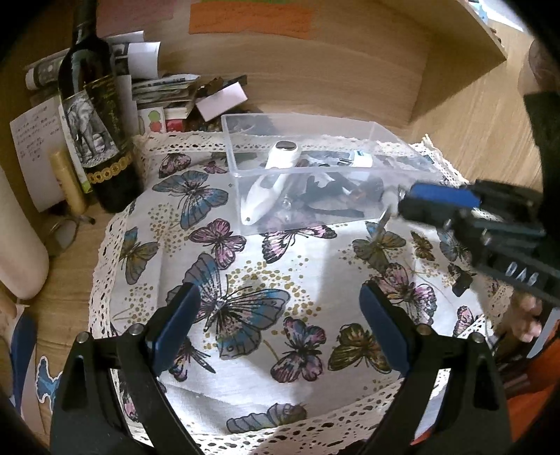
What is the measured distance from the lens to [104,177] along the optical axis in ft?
0.58

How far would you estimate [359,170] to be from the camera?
179 millimetres

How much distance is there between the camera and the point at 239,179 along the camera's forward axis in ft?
0.50

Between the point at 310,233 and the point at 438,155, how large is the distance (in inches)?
15.71

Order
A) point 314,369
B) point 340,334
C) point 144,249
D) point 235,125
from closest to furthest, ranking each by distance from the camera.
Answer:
point 314,369
point 340,334
point 144,249
point 235,125

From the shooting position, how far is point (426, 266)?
20.2cm

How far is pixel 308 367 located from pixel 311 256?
0.334ft

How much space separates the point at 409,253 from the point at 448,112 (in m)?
0.38

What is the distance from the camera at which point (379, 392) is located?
110 millimetres

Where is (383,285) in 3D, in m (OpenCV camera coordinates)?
(0.098, 0.056, 0.183)

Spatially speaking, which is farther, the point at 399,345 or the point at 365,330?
the point at 365,330

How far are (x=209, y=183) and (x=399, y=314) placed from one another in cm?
24.1

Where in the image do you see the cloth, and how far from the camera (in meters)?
[315,266], 0.191 meters

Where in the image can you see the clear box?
(301, 123)

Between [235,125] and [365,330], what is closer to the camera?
[365,330]

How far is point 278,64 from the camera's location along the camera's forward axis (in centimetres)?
30.5

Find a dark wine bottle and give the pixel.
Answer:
(94,119)

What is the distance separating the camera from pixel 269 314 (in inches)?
6.09

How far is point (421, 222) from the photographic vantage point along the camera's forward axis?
0.12 metres

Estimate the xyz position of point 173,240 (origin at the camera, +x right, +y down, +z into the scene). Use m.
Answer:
(-0.103, 0.014, 0.191)
